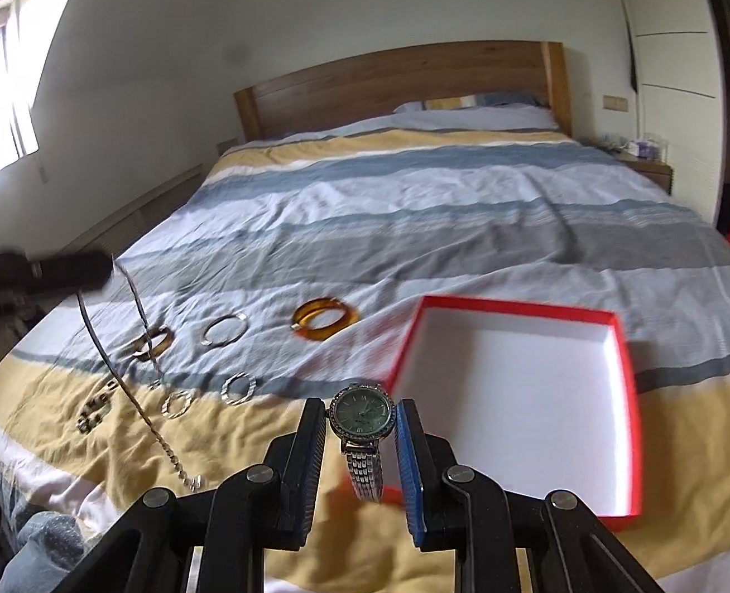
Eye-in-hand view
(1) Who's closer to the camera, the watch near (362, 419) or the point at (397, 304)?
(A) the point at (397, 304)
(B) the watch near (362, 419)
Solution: (B) the watch near (362, 419)
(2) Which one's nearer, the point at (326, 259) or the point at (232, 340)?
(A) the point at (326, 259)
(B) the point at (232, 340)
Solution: (B) the point at (232, 340)
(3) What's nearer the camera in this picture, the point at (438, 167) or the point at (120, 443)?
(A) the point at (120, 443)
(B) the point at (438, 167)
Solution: (A) the point at (120, 443)
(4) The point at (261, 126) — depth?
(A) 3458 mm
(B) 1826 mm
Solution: (B) 1826 mm
